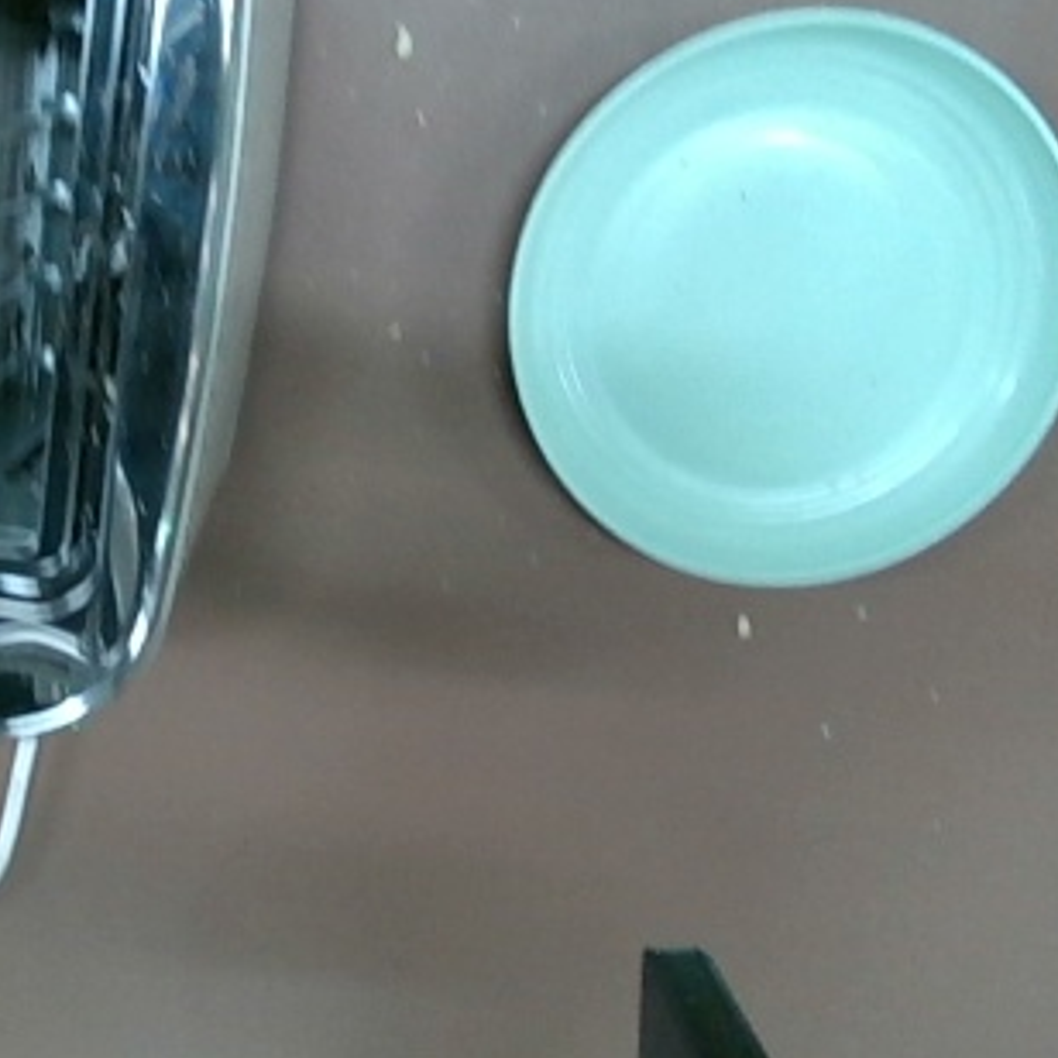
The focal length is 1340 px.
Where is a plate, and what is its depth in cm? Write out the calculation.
Position in the image: (802, 273)
Edge pixels: (588, 509), (1013, 84)
Size in pixels = sqrt((1013 - 588)^2 + (509 - 84)^2) = 601 px
Real size ≈ 19.9 cm
Distance = focal length * real size / size in pixels = 1340 * 19.9 / 601 = 44.4 cm
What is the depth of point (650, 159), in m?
0.457
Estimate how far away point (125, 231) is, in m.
0.298
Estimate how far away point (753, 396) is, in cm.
48.3
